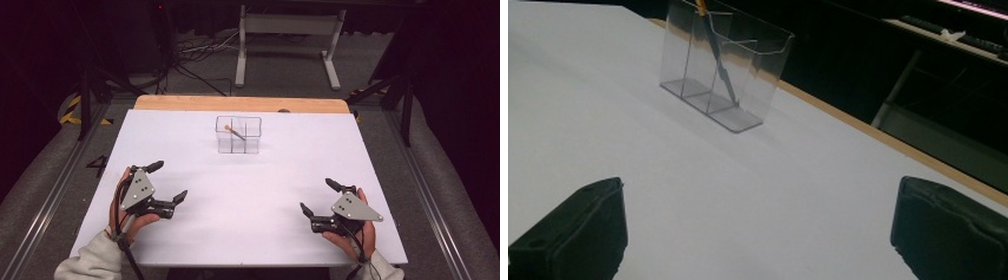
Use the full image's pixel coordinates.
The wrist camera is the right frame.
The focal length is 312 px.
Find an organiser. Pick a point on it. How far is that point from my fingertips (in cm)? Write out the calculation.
Where the fingertips would meet: pixel (754, 189), depth ≈ 11.2 cm
Organiser: pixel (724, 64), depth ≈ 30.3 cm
Ahead = object depth - fingertip depth = 30.3 - 11.2 = 19.1 cm
Right of the fingertips ≈ -1.4 cm
Down from the fingertips ≈ -11.0 cm
Straight-line distance = √(ahead² + right² + down²) = √(19.1² + (-1.4)² + (-11.0)²) = 22.1 cm
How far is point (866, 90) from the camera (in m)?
1.640
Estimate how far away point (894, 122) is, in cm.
160.6
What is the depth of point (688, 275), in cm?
18.1
